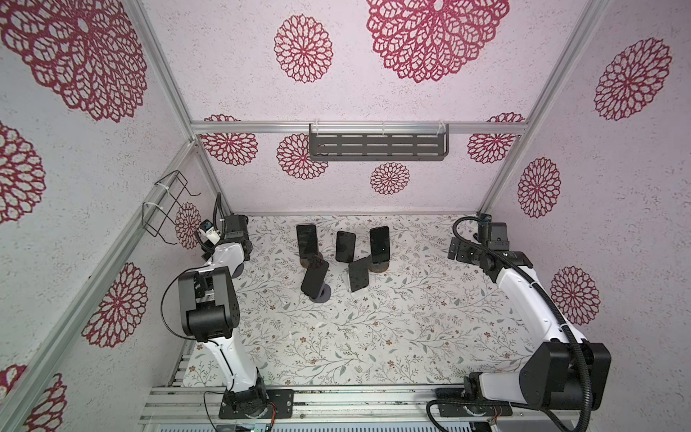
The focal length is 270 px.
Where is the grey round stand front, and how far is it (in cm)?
(325, 293), 98.4 cm
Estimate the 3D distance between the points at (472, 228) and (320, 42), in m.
0.92
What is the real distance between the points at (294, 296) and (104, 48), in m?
0.83
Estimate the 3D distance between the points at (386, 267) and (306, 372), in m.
0.47
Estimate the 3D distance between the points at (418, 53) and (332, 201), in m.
0.64
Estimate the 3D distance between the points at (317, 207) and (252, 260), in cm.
38.7
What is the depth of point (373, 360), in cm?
83.4
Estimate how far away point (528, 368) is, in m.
0.46
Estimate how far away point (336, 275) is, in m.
1.03
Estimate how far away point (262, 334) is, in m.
0.89
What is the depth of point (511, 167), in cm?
106.3
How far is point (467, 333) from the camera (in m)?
0.89
